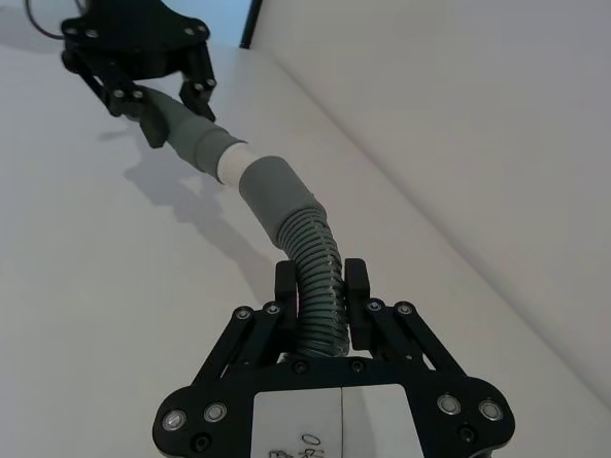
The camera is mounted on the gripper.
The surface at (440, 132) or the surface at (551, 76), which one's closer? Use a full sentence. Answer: Comparing how far the surface at (551, 76) and the surface at (440, 132) are from the camera, the nearer is the surface at (551, 76).
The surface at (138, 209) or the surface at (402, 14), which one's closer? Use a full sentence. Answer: Comparing how far the surface at (402, 14) and the surface at (138, 209) are from the camera, the nearer is the surface at (138, 209).
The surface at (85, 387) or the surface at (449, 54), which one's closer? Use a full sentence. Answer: Comparing how far the surface at (449, 54) and the surface at (85, 387) are from the camera, the nearer is the surface at (85, 387).
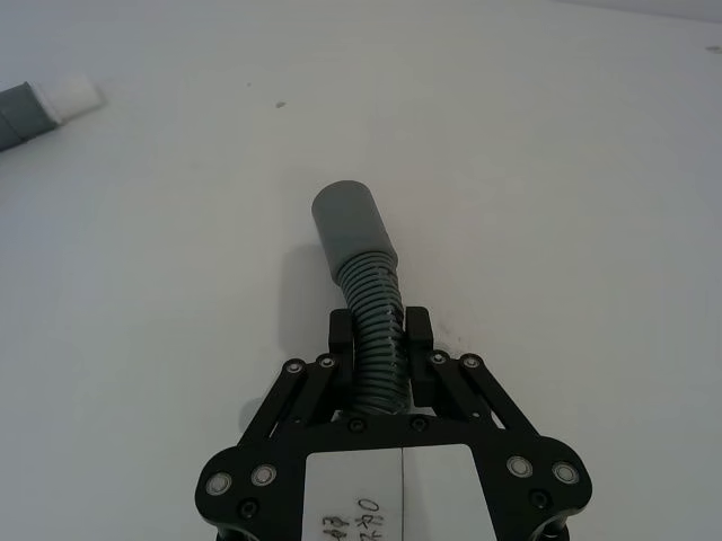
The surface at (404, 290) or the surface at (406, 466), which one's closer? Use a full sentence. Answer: Comparing how far the surface at (406, 466) and the surface at (404, 290) are from the camera, the nearer is the surface at (406, 466).
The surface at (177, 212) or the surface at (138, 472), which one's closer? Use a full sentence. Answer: Comparing how far the surface at (138, 472) and the surface at (177, 212) are from the camera, the nearer is the surface at (138, 472).
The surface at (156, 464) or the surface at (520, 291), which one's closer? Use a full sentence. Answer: Comparing how far the surface at (520, 291) and the surface at (156, 464) are from the camera, the nearer is the surface at (156, 464).
